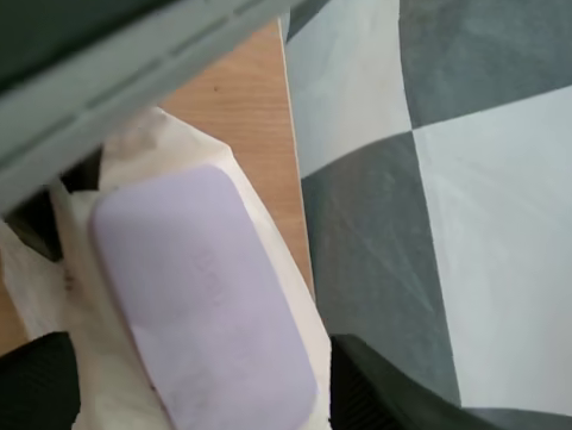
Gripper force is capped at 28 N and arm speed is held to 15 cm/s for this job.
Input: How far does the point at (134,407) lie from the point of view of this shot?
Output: About 15.7 cm.
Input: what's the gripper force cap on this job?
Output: The gripper force cap is 28 N.
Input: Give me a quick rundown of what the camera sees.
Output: A cream, crinkly pack with a flat lilac piece on top sits on a wood-grain surface, with black gripper fingers at the bottom of the frame. To the right is a grey and white checkered surface. A blurry grey and dark object cuts across the top left corner.
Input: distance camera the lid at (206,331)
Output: About 16.6 cm.
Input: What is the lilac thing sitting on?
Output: the cream, crinkly pack
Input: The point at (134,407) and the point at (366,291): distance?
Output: About 16.7 cm.
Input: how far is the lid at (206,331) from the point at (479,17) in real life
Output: About 21.7 cm.
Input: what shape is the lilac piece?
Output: It's a rectangle with rounded corners.
